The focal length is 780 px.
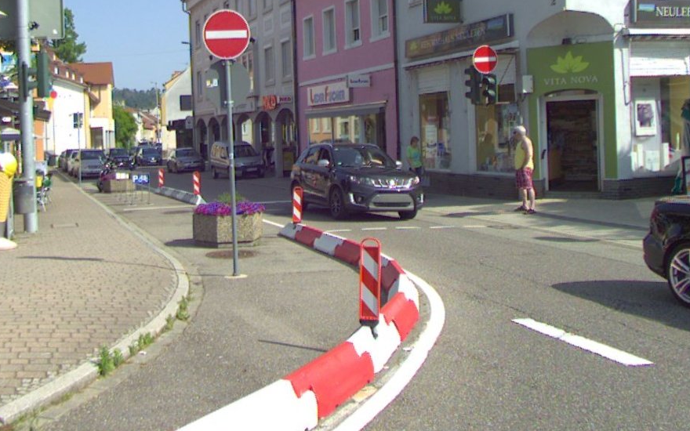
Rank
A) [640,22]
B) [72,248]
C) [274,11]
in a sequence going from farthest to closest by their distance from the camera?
1. [274,11]
2. [640,22]
3. [72,248]

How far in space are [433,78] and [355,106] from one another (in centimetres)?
485

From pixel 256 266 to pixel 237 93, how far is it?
30247 mm

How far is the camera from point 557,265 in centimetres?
1062

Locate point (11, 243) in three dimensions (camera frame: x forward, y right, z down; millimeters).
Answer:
(12138, -5442, 477)

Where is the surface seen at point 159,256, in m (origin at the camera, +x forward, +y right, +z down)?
(11.05, -2.67, 0.59)

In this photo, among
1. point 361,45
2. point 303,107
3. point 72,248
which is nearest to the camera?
point 72,248

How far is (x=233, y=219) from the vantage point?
487 inches

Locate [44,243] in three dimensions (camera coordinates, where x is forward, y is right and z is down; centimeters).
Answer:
(1266, -507, 48)

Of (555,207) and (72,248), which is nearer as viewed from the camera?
(72,248)

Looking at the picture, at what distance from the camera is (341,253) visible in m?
11.1

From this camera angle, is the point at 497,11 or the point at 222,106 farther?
the point at 222,106

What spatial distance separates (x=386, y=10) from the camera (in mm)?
24956

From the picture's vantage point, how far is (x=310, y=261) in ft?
35.5

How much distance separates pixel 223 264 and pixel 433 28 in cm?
1358

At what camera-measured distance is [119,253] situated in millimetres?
11357

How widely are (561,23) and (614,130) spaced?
2506 mm

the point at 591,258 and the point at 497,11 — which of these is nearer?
the point at 591,258

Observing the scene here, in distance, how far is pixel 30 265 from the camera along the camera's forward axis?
9652mm

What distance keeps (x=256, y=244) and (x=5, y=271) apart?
4.45 metres

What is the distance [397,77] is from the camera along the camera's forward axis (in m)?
24.2

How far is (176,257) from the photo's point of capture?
11.4 meters

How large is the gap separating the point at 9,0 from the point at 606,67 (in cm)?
1281
